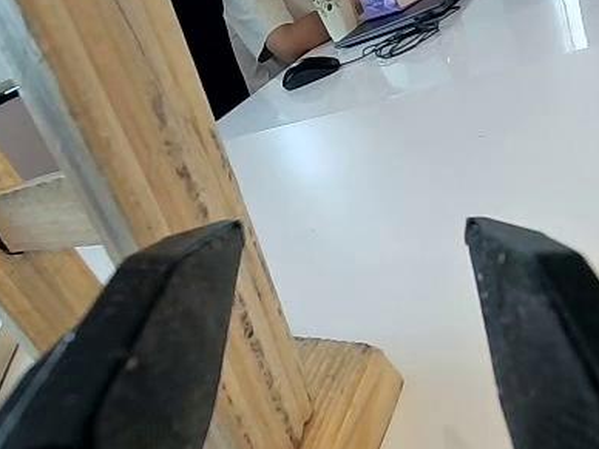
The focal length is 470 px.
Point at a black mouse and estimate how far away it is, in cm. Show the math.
Pixel: (309, 70)
Opposite edges: (283, 81), (334, 59)
Span in the image = sqrt((334 - 283)**2 + (81 - 59)**2) = 56 px
Real span ~ 9.5 cm
Depth = focal length * real span / span in the image = 470 * 9.5 / 56 = 79.7 cm
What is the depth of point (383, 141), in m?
0.430
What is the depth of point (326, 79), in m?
0.757
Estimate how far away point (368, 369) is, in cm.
18.5
